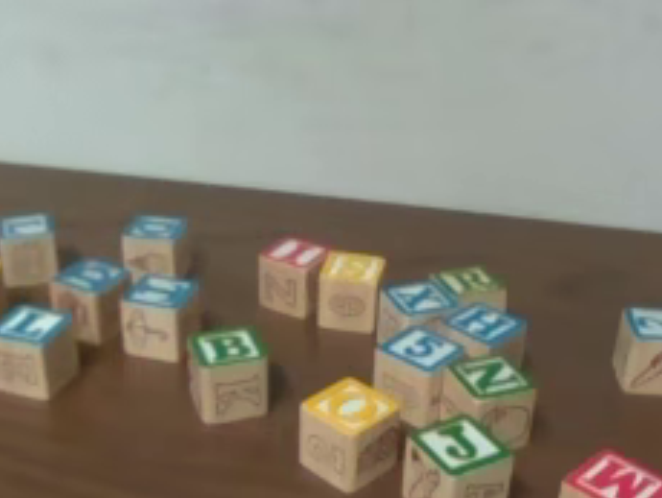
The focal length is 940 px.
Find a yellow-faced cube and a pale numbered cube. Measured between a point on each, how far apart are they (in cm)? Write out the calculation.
Yellow-faced cube: at (349, 413), depth ≈ 37.3 cm
Pale numbered cube: at (611, 493), depth ≈ 33.1 cm
Gap across the image ≈ 9.4 cm
Depth gap = 37.3 − 33.1 = 4.2 cm
Total distance = √(gap across the image² + depth gap²) = √(9.4² + 4.2²) = 10.3 cm
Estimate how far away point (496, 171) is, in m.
0.60
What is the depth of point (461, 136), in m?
0.60
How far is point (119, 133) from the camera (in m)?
0.66
